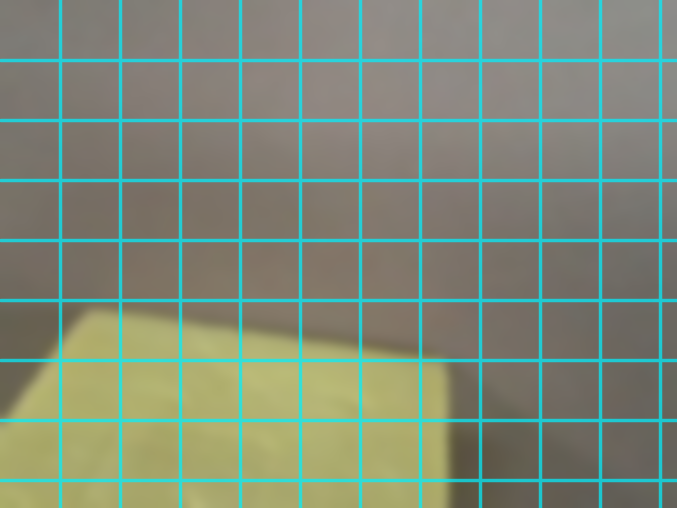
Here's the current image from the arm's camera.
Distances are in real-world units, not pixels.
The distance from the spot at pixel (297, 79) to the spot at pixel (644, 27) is 2.0 in.
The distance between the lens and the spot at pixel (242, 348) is 6.5 in.
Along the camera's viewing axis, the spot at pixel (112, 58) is 6.1 in out.
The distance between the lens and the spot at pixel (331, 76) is 6.1 in.
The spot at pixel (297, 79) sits 6.1 in from the camera.
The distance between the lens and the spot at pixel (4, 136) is 6.4 in.
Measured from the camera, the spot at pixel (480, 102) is 6.1 in away.
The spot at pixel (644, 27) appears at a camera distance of 5.8 in.
